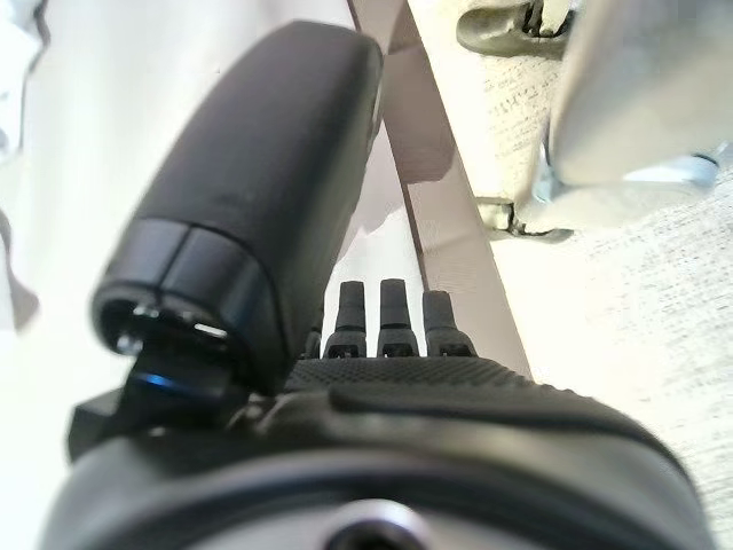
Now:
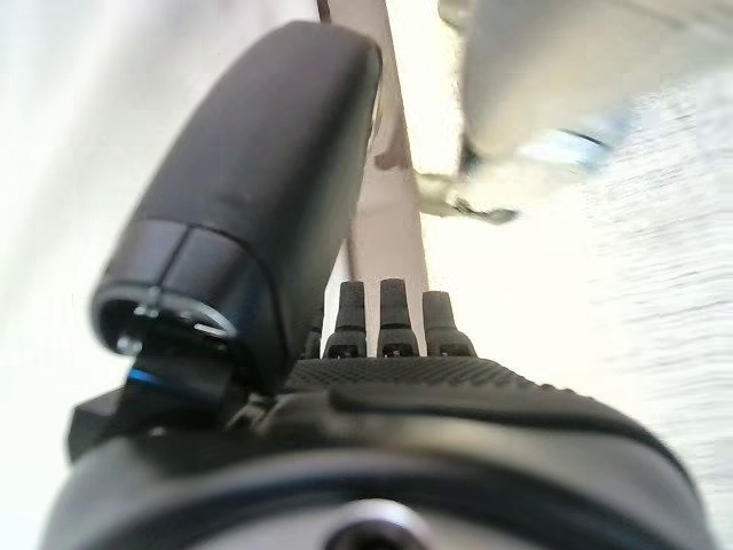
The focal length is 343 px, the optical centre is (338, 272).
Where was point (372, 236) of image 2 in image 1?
[450, 277]
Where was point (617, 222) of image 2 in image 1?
[684, 224]
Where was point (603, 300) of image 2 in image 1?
[683, 307]
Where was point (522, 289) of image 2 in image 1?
[594, 306]
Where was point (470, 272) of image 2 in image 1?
[534, 294]
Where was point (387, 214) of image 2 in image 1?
[462, 252]
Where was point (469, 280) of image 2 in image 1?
[534, 303]
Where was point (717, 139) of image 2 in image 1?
out of view
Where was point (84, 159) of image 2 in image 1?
hidden
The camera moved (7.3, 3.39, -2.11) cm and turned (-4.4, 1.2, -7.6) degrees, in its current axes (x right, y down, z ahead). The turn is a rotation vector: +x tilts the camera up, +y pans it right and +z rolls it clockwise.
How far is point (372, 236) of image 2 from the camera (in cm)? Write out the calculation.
Match in image 1: (450, 277)
Lens distortion: small
Corrected for the turn = (450, 277) rotated by (4.4, -1.2, 7.6) degrees = (442, 265)
Disparity in x = 442 − 372 = 70 px
Pixels from centre = 442 − 338 = 104 px
Depth = (focal length × move right − pixels from centre × move ahead) / disparity = (343 × 7.3 − 104 × (-2.11)) / 70 = (2503.9 − (-219.44)) / 70 = 2723.34 / 70 = 38.9 cm
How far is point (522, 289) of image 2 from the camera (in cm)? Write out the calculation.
Match in image 1: (594, 306)
Lens distortion: small
Corrected for the turn = (594, 306) rotated by (4.4, -1.2, 7.6) degrees = (576, 312)
Disparity in x = 576 − 522 = 54 px
Pixels from centre = 576 − 338 = 238 px
Depth = (focal length × move right − pixels from centre × move ahead) / disparity = (343 × 7.3 − 238 × (-2.11)) / 54 = (2503.9 − (-502.18)) / 54 = 3006.08 / 54 = 55.7 cm
